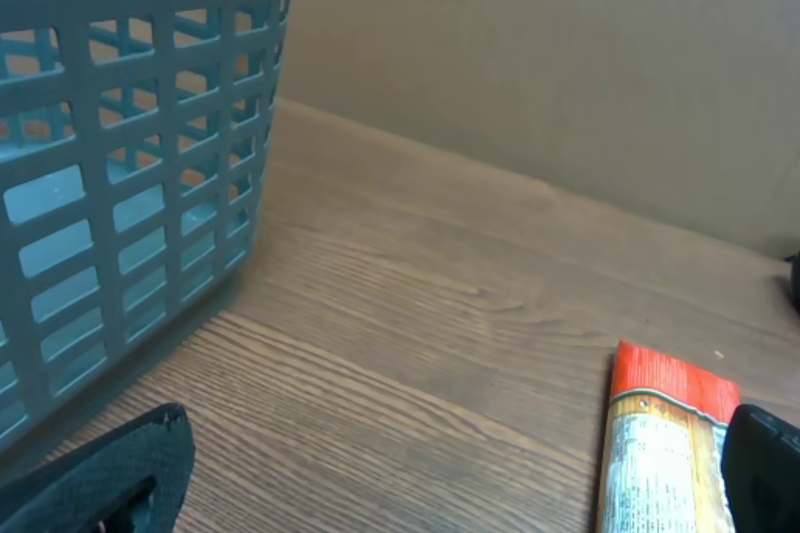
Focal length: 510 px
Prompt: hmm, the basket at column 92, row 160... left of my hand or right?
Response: My answer: left.

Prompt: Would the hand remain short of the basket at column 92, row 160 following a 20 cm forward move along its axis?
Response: no

